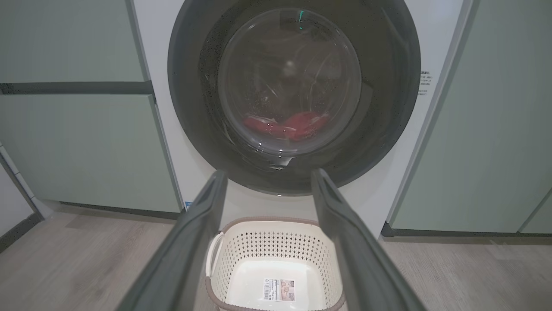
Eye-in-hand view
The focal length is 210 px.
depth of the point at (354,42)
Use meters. 0.385 m.
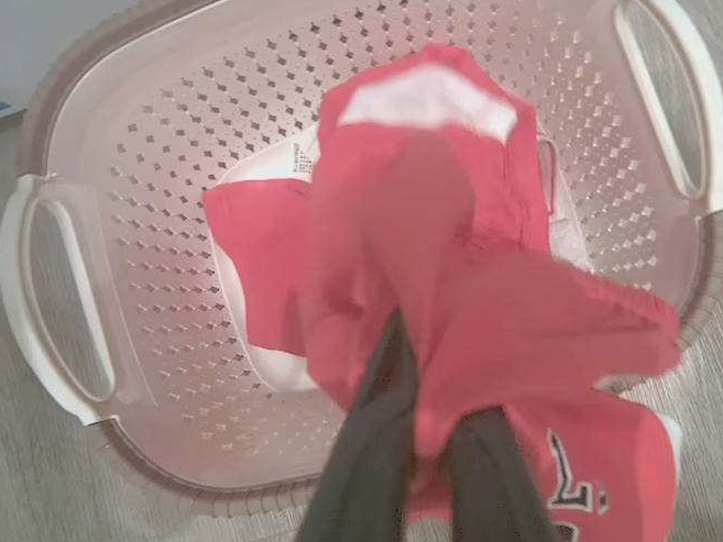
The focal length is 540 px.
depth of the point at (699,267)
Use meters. 0.206 m.
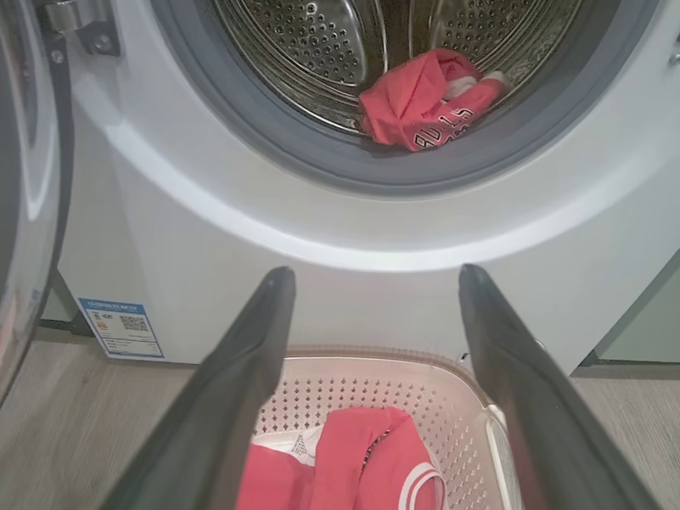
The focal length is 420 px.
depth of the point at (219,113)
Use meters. 0.345 m.
